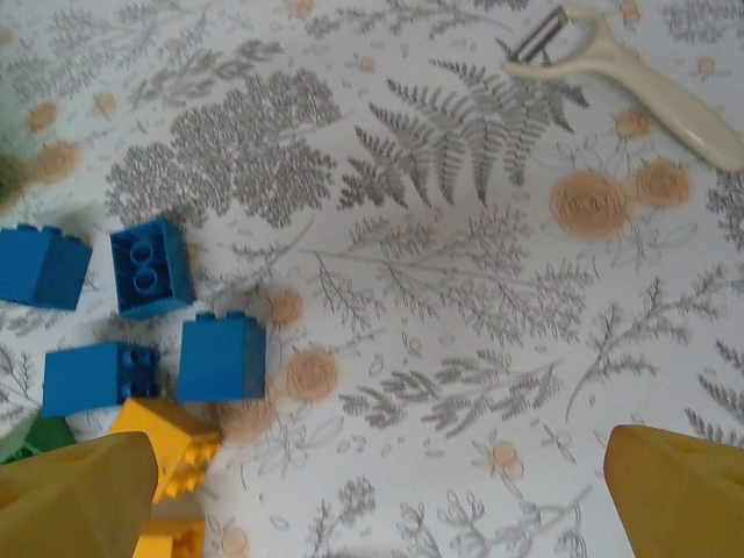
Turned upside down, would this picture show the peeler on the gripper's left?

Yes.

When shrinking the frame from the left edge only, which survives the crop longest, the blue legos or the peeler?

The peeler.

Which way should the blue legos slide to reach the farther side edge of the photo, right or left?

Right.

